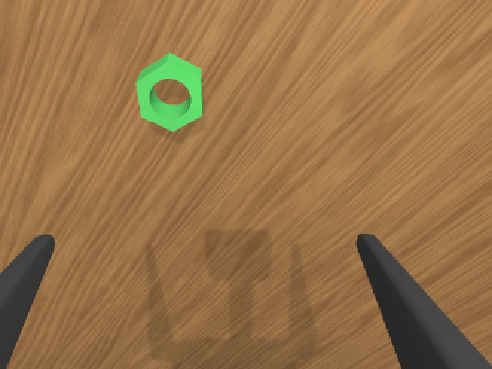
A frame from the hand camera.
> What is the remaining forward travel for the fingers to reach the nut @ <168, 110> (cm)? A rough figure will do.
8 cm
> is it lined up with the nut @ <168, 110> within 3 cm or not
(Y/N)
Y
